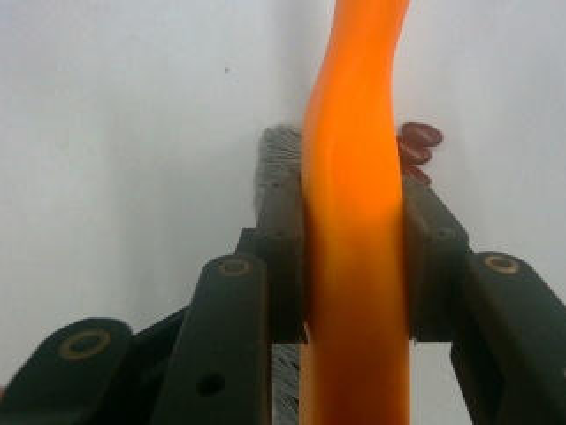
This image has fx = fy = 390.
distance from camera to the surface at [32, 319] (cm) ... 15.2
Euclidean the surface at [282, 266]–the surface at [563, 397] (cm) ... 4.7
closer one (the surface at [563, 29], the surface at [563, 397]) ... surface at [563, 397]
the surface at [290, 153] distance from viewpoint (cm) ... 14.4
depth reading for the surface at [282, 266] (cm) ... 7.4
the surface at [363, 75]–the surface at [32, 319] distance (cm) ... 15.1
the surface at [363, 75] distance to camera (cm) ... 7.0
